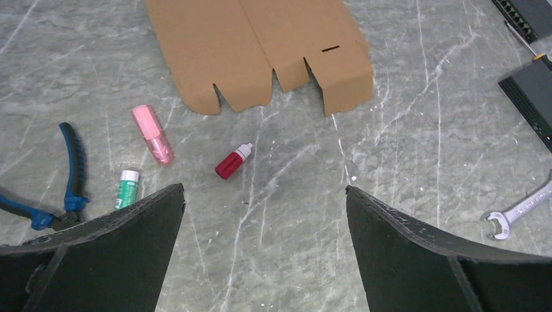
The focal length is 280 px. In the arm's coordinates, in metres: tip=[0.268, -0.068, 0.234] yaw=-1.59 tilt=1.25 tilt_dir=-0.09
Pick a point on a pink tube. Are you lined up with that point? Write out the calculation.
Pink tube: pixel (151, 133)
Going straight down, the gripper lands at: (233, 231)
Offset right in the image ≈ -0.112 m
Offset up in the image ≈ 0.117 m
Image right, in the arm's axes = (cos(yaw), sin(yaw)) = (cos(-1.59), sin(-1.59)) = (-0.019, -1.000)
Image up, in the arm's axes = (-sin(yaw), cos(yaw)) = (1.000, -0.019)
Move = offset right × image right + offset up × image up = -0.112 × (-0.019, -1.000) + 0.117 × (1.000, -0.019) = (0.119, 0.110) m
New position = tip + move = (0.268, -0.068) + (0.119, 0.110) = (0.387, 0.042) m
Distance to move = √(0.119² + 0.110²) = 0.162 m
Lined up (within 0.02 m)? 0.162 ≥ 0.02, so no
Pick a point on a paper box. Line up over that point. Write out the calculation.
Paper box: pixel (260, 45)
Going straight down, the gripper lands at: (233, 231)
Offset right in the image ≈ 0.021 m
Offset up in the image ≈ 0.266 m
Image right, in the arm's axes = (cos(yaw), sin(yaw)) = (cos(-1.59), sin(-1.59)) = (-0.019, -1.000)
Image up, in the arm's axes = (-sin(yaw), cos(yaw)) = (1.000, -0.019)
Move = offset right × image right + offset up × image up = 0.021 × (-0.019, -1.000) + 0.266 × (1.000, -0.019) = (0.266, -0.026) m
New position = tip + move = (0.268, -0.068) + (0.266, -0.026) = (0.534, -0.094) m
Distance to move = √(0.266² + (-0.026)²) = 0.267 m
Lined up before moving (within 0.02 m)? 0.267 ≥ 0.02, so no
